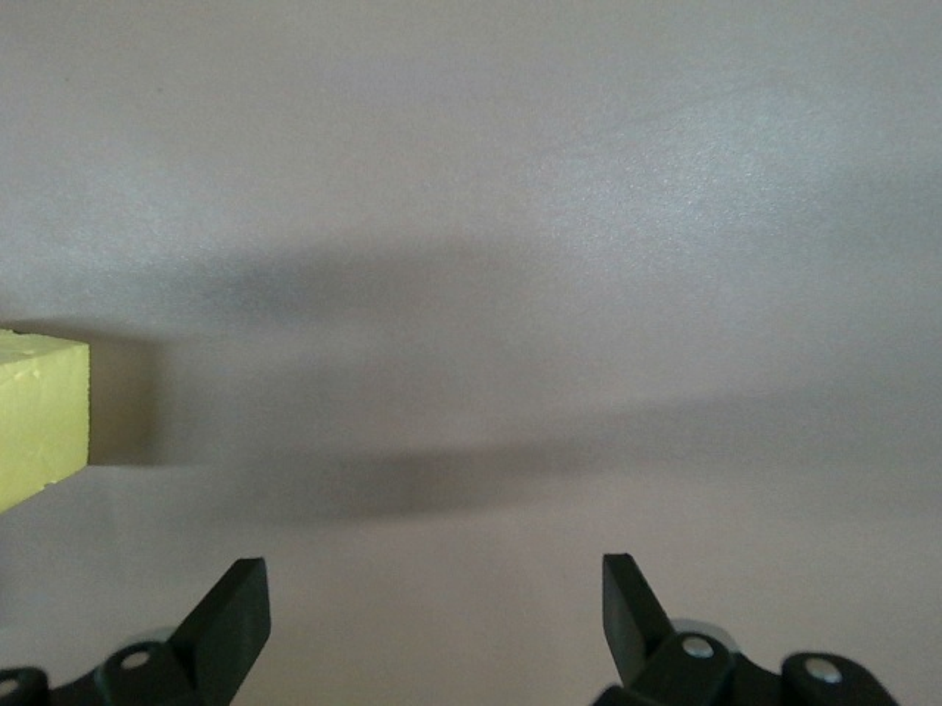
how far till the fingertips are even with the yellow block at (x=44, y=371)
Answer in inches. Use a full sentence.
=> Counting only the direction the gripper points, the yellow block is ahead of the jaw tips by 2.8 inches.
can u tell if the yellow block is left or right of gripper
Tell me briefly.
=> Measured against the claw, the yellow block lies left.
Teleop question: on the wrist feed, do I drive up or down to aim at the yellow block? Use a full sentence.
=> In the gripper's camera frame, the direction toward the yellow block is up.
